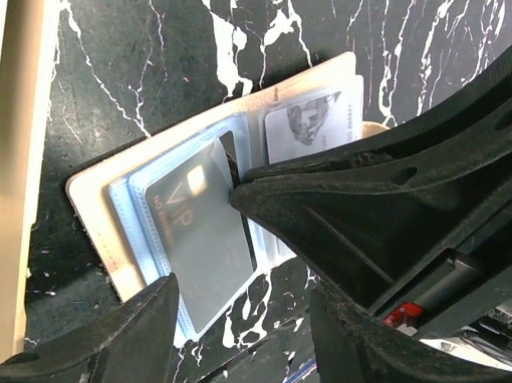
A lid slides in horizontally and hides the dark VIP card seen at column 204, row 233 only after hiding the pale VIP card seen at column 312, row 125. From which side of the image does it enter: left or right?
right

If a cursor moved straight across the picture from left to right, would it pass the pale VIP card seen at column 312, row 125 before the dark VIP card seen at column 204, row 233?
no

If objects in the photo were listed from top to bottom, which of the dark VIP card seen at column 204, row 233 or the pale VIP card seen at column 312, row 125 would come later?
the dark VIP card

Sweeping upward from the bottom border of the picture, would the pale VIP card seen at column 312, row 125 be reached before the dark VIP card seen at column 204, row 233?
no

